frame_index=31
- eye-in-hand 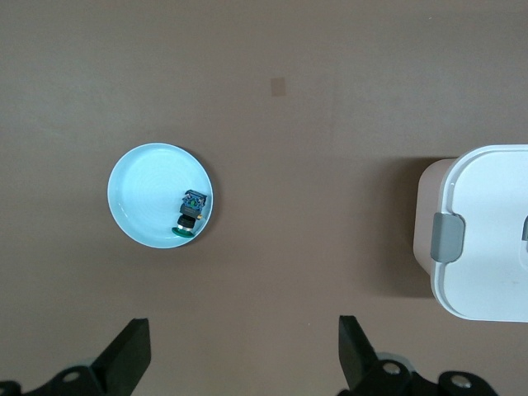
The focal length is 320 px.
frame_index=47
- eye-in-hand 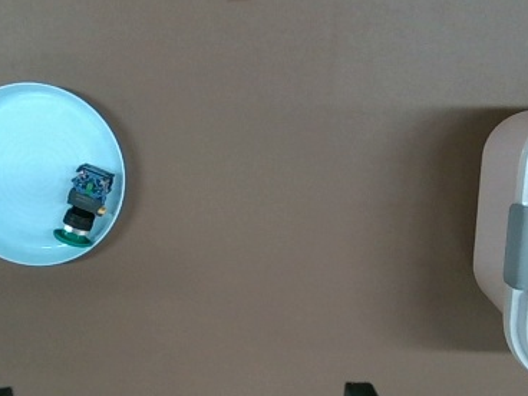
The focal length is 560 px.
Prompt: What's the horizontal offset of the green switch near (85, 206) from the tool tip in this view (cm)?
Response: Left 12.0cm

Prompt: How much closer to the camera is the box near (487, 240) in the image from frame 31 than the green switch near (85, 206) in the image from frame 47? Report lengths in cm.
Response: 13.5cm

